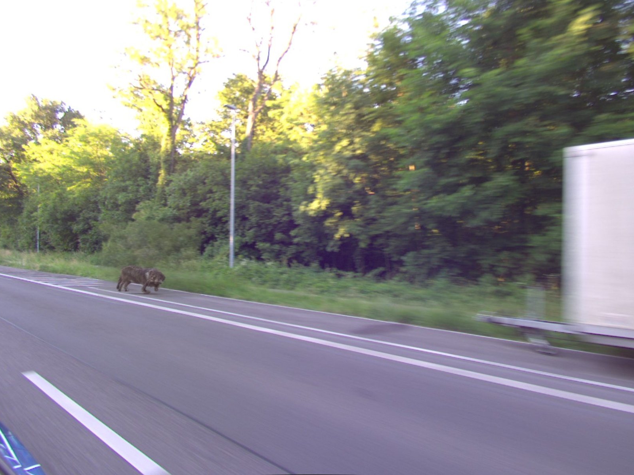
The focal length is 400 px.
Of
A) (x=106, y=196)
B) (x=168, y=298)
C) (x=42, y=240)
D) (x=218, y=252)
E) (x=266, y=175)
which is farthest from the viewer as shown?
(x=42, y=240)

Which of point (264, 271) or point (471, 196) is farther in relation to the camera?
point (264, 271)

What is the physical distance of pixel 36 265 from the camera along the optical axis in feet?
89.6

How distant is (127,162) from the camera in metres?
30.7

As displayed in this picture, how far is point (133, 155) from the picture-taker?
102ft

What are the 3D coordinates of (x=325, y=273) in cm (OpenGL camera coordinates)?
(36, -156, -1758)

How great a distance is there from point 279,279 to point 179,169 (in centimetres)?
1910

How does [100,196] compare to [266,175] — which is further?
[100,196]

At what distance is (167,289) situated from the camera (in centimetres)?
1413

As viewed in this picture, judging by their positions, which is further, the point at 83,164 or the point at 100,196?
the point at 83,164

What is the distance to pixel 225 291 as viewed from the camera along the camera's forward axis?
1294cm

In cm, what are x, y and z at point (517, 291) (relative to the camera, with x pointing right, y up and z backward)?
(621, -162, -1232)

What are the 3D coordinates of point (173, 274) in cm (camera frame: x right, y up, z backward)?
(-478, -118, -1311)

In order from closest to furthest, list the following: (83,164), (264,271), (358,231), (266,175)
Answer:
1. (358,231)
2. (264,271)
3. (266,175)
4. (83,164)

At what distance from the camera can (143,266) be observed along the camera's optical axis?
1262cm

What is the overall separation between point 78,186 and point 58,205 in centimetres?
255

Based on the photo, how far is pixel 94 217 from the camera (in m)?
33.1

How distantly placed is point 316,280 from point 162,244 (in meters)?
6.49

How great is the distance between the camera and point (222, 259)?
22.2 meters

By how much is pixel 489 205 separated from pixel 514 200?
67 centimetres

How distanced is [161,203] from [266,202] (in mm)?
9215

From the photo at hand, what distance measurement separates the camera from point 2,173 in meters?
50.1

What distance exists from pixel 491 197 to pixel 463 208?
0.96 metres
